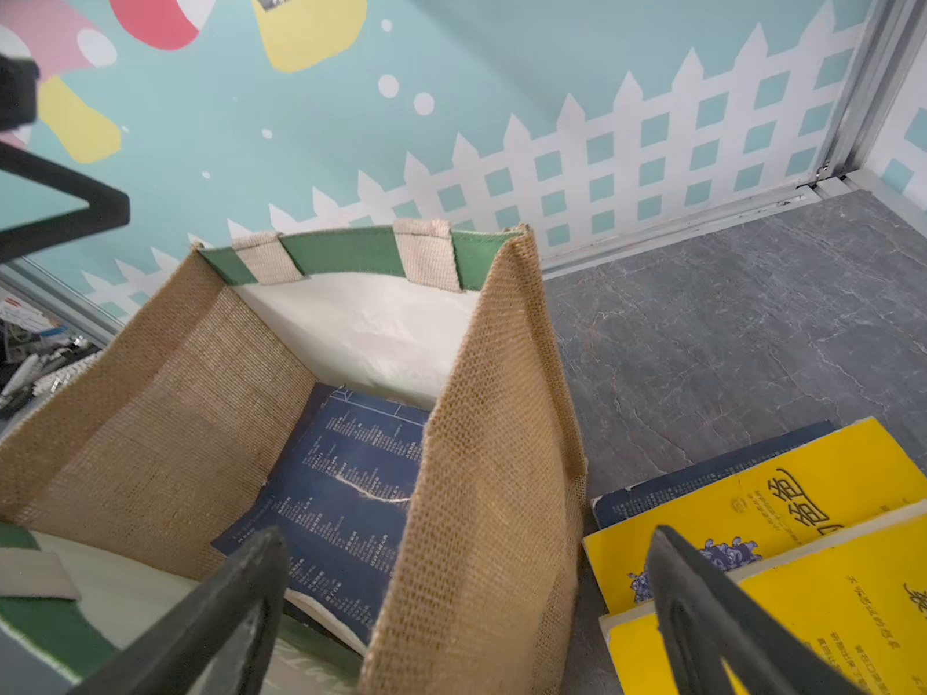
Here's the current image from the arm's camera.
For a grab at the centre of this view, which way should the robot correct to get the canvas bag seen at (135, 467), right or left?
Left.
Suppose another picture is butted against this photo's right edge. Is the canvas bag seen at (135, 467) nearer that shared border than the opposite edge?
No.
